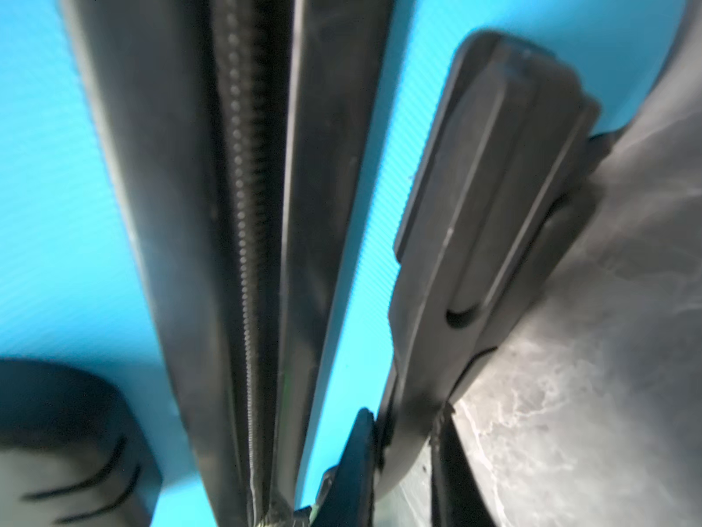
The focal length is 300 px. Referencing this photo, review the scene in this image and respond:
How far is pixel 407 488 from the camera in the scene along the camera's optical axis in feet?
0.206

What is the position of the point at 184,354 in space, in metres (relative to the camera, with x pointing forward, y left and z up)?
(0.073, 0.036, -0.019)

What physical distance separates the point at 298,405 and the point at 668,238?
0.117 m

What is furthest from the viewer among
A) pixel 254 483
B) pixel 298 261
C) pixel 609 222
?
pixel 254 483

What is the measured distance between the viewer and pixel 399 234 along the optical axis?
59 mm

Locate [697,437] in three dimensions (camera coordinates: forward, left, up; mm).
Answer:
(63, -88, -42)

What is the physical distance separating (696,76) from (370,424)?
120mm

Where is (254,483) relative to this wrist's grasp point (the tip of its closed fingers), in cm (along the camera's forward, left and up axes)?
(3.3, 5.1, -3.4)

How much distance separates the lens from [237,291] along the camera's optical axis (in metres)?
0.066

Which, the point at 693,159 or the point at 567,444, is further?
the point at 567,444

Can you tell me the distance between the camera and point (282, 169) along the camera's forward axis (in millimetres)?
54

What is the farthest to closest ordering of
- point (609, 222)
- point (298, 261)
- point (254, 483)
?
point (254, 483), point (609, 222), point (298, 261)

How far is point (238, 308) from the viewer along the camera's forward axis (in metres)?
0.069

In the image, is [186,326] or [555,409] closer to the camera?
[186,326]

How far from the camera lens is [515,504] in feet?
0.403

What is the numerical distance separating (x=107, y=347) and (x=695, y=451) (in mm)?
142

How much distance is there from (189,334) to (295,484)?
4.32 inches

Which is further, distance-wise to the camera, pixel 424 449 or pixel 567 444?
pixel 424 449

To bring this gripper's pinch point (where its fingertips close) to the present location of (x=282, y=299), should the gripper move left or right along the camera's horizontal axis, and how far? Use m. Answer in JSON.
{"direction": "left", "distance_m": 0.028}

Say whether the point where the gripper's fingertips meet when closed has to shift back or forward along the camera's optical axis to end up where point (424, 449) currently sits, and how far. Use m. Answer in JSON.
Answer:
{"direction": "forward", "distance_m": 0.037}

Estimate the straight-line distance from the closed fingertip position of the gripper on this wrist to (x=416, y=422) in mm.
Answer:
23

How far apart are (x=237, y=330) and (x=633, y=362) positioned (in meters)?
0.110

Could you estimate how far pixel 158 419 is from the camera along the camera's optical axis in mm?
94

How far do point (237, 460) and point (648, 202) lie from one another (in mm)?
152

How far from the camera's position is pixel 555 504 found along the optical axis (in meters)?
0.103

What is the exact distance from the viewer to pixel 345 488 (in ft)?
0.201

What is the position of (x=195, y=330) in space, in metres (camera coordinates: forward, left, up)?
(0.069, 0.032, -0.013)
